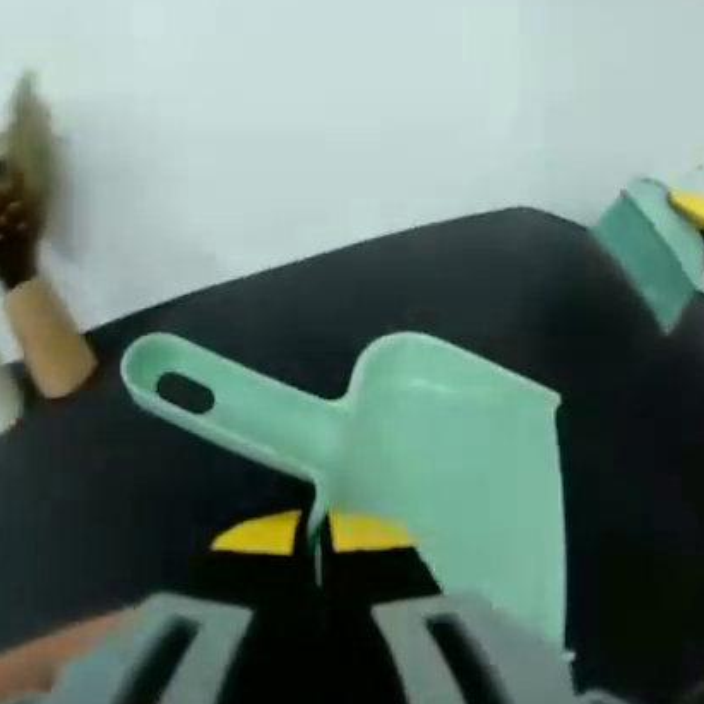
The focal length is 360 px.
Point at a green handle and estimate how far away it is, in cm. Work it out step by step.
Location: (276, 425)
Opposite edges: (213, 443), (245, 367)
Size in pixels = sqrt((245 - 213)^2 + (443 - 367)^2) = 82 px
Real size: about 2.7 cm
Distance = focal length * real size / size in pixels = 360 * 2.7 / 82 = 11.9 cm
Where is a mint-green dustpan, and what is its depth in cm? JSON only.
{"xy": [437, 442], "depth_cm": 14.7}
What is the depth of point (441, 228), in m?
0.58
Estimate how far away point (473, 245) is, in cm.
51.3
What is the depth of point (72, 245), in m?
0.40
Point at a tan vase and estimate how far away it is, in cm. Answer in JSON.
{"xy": [60, 360], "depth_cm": 33.1}
